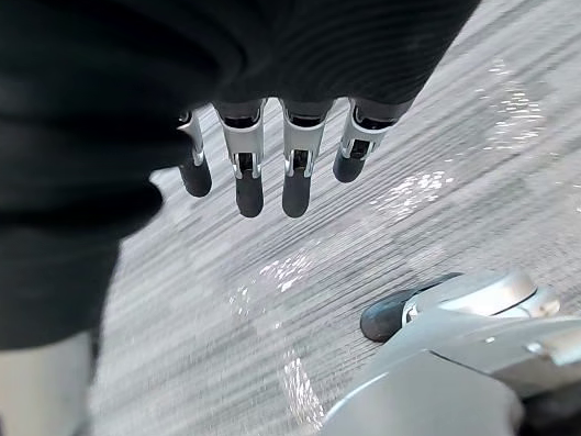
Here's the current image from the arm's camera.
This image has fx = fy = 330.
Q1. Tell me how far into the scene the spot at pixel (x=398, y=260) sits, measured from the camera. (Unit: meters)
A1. Approximately 0.550 meters

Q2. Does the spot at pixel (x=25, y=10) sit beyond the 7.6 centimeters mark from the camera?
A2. No

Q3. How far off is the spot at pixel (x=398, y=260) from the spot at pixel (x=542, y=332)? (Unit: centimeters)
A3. Approximately 41.8 centimeters

